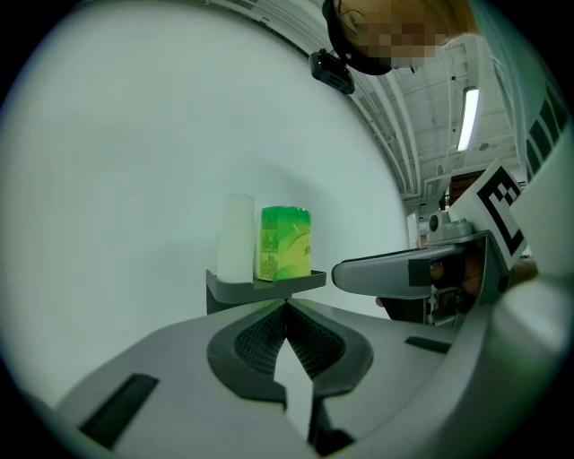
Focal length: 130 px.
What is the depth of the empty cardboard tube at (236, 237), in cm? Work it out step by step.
Real span ≈ 3.8 cm
Opposite edges: (219, 236), (255, 240)
Span in pixels = √((255 − 219)² + (240 − 236)²) = 36 px
Distance = focal length × real span / span in pixels = 130 × 3.8 / 36 = 13.7 cm
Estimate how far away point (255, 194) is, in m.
0.240
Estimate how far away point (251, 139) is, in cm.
24.2
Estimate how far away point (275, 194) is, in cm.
26.8
